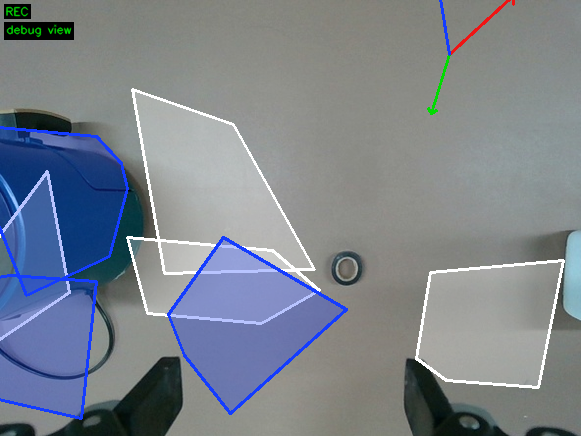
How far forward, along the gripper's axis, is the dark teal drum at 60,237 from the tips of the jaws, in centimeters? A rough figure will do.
Around 27 centimeters
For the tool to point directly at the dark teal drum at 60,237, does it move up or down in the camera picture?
Up
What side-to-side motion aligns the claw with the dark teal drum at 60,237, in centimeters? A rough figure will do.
Left by 29 centimeters
